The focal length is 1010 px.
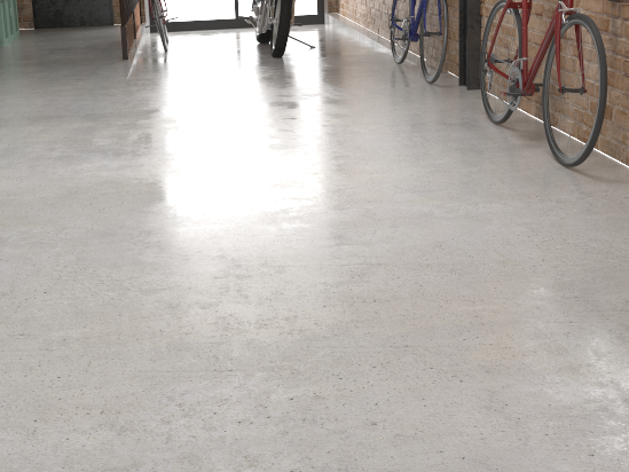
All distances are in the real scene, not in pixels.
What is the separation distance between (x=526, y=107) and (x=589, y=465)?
400 centimetres

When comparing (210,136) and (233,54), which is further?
(233,54)

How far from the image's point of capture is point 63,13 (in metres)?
12.4

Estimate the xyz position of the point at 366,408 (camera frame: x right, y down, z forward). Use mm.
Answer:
(122, 412, 2490)

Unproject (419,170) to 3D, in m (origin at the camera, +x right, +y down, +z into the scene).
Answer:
(0.49, -0.31, 4.75)

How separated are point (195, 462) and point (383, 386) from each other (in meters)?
0.56

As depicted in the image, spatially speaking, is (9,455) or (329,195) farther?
(329,195)

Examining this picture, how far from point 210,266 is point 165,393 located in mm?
976

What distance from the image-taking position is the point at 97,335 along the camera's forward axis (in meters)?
2.95

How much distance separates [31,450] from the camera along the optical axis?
2316 mm

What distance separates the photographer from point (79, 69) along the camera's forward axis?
28.1ft

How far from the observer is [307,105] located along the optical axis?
6481 mm

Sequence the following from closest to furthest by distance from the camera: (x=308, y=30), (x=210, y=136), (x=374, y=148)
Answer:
(x=374, y=148), (x=210, y=136), (x=308, y=30)

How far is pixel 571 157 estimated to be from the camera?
4.65 m

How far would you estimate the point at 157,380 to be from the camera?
265 cm

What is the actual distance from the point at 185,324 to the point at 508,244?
127cm

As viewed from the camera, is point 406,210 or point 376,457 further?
point 406,210

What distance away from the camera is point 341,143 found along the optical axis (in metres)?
5.36

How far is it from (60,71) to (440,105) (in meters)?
3.70

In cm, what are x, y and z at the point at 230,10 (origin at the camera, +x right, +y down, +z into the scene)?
(-106, -286, 1269)

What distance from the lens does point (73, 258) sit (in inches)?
143

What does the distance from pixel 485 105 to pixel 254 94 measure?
5.86 feet

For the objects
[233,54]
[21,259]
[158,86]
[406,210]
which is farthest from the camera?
[233,54]
